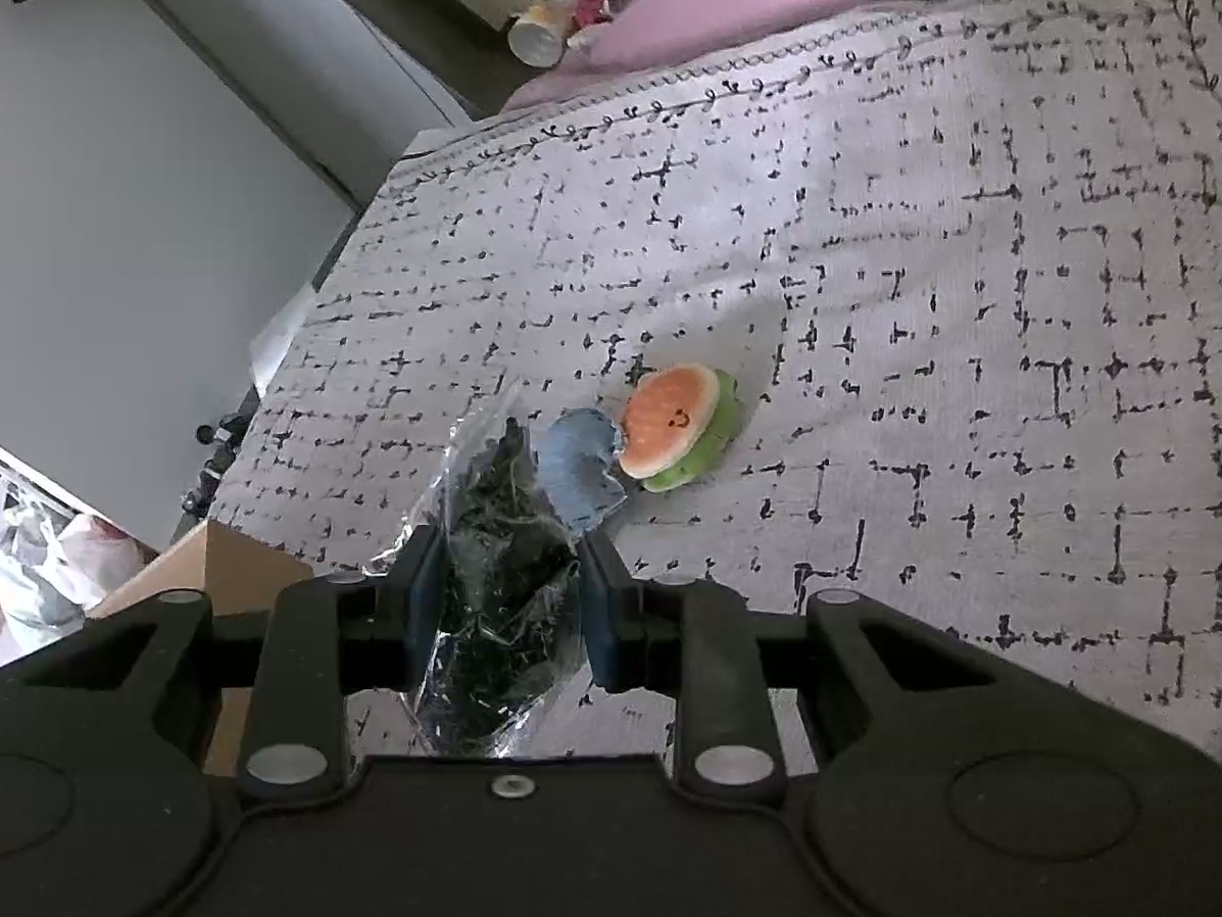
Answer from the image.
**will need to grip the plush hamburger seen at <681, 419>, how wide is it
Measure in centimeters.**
~4.8 centimeters

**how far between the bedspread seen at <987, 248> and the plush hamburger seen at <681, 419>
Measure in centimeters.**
~15.9 centimeters

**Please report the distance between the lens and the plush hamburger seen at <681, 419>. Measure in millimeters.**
~315 millimeters

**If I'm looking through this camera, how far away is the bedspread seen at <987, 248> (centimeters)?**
~28.5 centimeters

